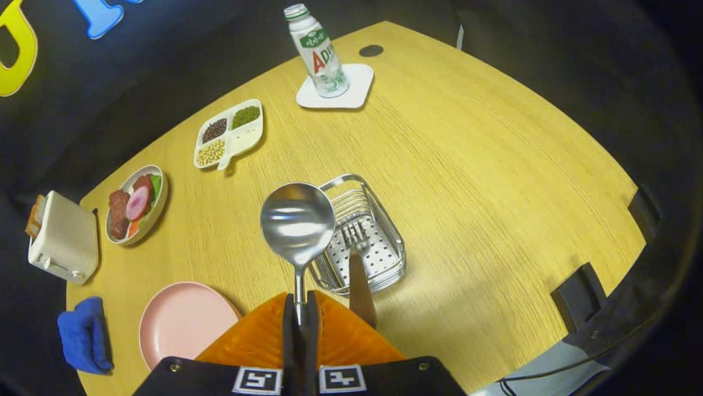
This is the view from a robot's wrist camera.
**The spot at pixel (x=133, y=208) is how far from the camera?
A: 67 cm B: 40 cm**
B

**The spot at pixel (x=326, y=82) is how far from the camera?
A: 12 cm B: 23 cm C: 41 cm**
C

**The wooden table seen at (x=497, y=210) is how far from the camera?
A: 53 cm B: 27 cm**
B

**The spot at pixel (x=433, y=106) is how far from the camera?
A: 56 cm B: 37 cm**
B

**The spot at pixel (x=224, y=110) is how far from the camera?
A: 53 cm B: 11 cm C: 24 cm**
A

